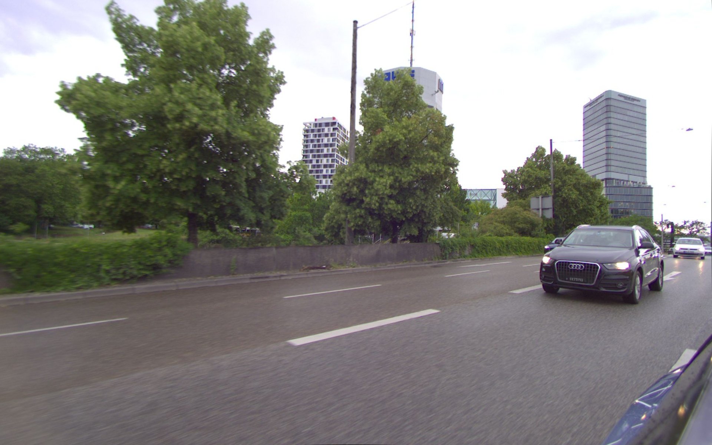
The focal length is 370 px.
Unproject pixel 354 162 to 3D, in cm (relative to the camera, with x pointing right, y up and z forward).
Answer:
(15, 245, 1680)

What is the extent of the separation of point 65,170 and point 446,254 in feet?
50.6

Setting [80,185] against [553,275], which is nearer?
[553,275]

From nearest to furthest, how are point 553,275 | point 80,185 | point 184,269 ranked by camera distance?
point 553,275 < point 80,185 < point 184,269

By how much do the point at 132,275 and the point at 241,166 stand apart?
18.2 feet

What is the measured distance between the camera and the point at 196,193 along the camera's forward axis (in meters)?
11.4

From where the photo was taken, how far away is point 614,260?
731cm

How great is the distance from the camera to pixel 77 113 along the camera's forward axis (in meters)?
9.24

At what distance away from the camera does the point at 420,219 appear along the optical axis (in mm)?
17688

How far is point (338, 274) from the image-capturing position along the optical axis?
12.7 meters

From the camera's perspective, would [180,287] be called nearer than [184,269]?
Yes

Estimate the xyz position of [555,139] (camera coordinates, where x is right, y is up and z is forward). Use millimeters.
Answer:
(21471, 7944, 38718)

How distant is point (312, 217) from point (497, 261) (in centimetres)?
4367

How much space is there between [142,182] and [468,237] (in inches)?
643

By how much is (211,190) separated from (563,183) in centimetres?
3707

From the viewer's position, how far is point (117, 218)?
1157 centimetres

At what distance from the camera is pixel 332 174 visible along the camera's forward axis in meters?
17.3

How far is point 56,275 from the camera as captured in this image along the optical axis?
338 inches

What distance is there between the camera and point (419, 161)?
55.3 ft

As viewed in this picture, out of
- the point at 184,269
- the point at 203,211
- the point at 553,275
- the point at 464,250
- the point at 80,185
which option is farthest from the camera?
the point at 464,250

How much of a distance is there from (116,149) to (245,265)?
4832 millimetres

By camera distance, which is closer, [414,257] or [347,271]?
[347,271]

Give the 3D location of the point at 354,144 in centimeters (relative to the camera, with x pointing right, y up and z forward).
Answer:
(14, 337, 1744)
